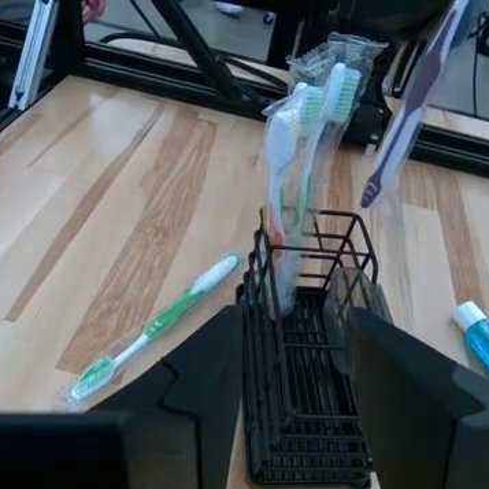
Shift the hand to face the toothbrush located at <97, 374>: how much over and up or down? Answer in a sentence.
Aiming the tool tip at the toothbrush located at <97, 374> without moving forward requires 4.6 in left and 5.2 in down.
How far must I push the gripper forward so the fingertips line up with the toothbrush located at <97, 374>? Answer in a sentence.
Along the tool axis, the toothbrush located at <97, 374> sits beyond the tool tip by 6.2 in.
